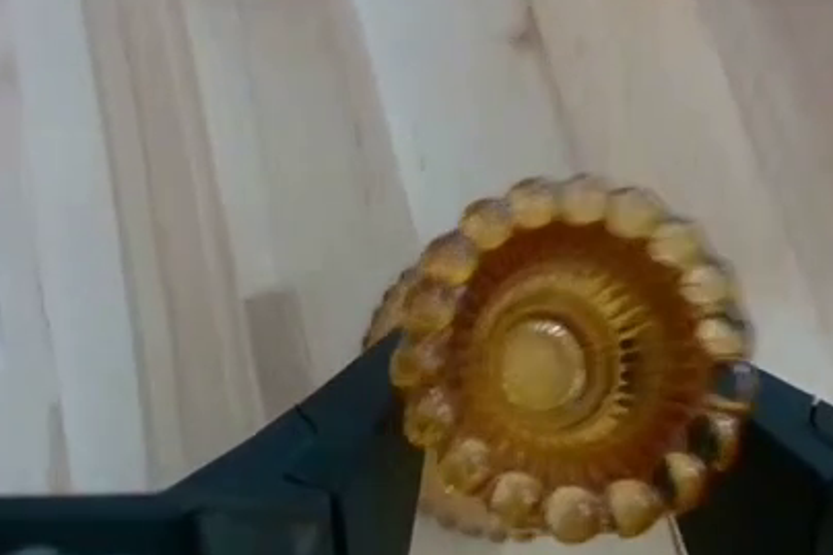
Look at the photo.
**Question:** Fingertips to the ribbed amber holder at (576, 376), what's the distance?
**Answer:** 2.5 cm

